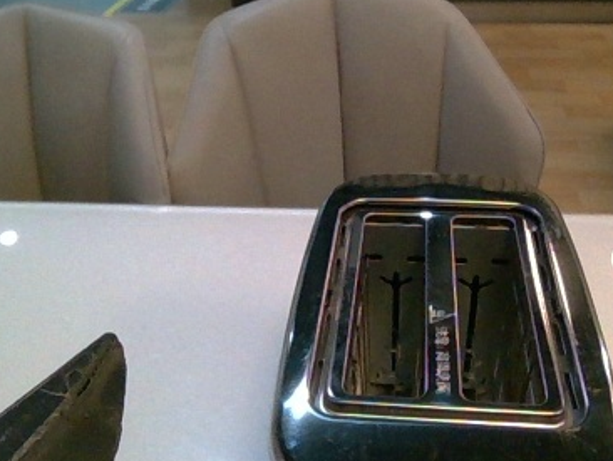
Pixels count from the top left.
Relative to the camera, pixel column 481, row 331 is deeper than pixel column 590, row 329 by 4.6 inches.
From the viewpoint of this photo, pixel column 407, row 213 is 16.1 inches away.
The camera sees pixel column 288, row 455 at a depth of 10.9 inches.
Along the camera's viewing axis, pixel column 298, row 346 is 12.7 inches out.
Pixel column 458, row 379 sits 11.7 inches from the camera.
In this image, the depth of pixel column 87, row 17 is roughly 34.9 inches.
